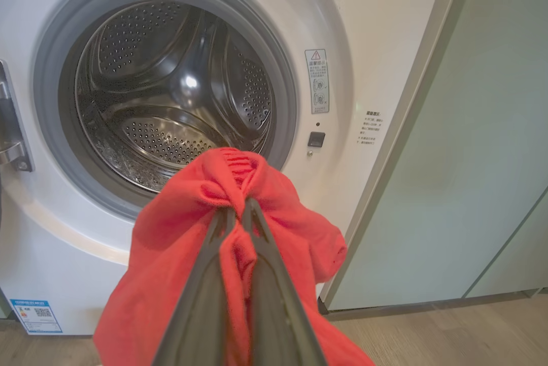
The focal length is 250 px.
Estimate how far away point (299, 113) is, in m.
0.35
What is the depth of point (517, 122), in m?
0.40
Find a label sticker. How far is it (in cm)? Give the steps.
Location: (316, 55)
Endpoints: (315, 49), (322, 112)
Size in the image = √((322 - 315)² + (112 - 49)²) = 63 px
Real size ≈ 8.1 cm
Depth = focal length × real size / size in the image = 250 × 8.1 / 63 = 32.1 cm
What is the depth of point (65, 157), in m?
0.33
